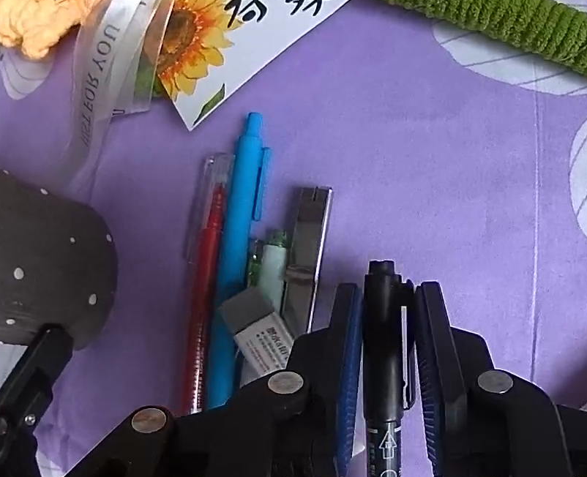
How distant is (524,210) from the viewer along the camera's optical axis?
0.137 meters

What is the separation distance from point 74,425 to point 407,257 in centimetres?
17.4

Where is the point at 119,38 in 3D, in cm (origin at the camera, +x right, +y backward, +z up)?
(-7.4, -16.0, 7.6)

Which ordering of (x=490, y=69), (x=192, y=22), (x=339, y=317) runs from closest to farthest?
(x=339, y=317), (x=490, y=69), (x=192, y=22)

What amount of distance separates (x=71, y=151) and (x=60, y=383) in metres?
0.120

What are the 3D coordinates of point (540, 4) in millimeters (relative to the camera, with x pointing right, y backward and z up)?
(85, -126, 82)

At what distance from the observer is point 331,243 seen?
160 mm

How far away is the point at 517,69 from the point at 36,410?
22.5 cm

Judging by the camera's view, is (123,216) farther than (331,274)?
Yes

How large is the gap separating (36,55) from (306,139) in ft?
0.552

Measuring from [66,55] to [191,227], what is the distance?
16.7 centimetres

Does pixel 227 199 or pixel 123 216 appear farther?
pixel 123 216

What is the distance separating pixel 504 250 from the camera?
137mm

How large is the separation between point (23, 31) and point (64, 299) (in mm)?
167

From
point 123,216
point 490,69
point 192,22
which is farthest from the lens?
point 123,216

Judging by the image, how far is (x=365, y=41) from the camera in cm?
17.2

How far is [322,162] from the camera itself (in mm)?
168

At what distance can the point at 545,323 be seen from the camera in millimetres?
127

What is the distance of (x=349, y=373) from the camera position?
0.303 ft

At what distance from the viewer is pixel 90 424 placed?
0.183 metres

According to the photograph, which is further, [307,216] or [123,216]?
[123,216]

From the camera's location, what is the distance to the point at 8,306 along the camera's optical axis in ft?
0.456

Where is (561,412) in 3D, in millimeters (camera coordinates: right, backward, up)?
(47, -68, -34)
